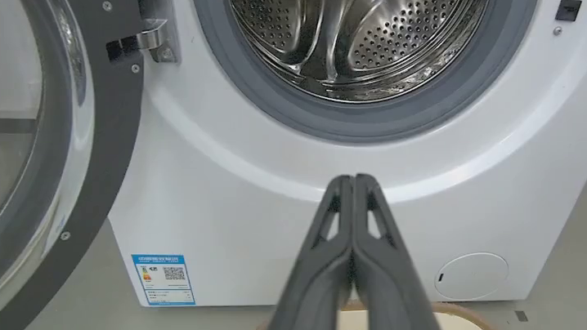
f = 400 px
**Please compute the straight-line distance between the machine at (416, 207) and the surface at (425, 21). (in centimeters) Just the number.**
37.5

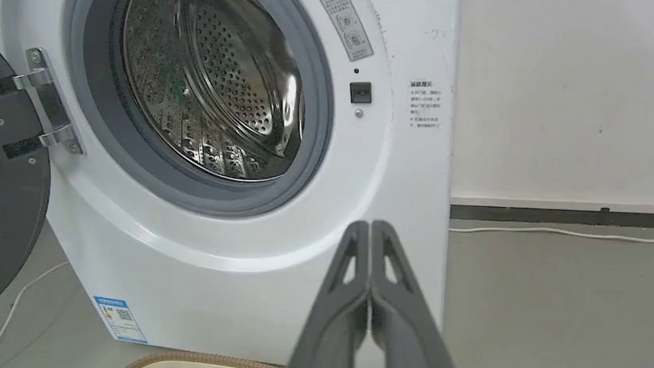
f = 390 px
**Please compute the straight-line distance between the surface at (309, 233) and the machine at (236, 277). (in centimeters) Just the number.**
14.0

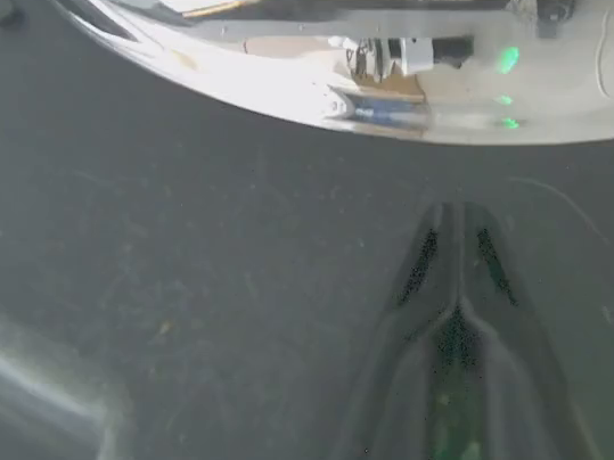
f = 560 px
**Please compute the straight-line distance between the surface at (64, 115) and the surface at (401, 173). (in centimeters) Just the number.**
8.4

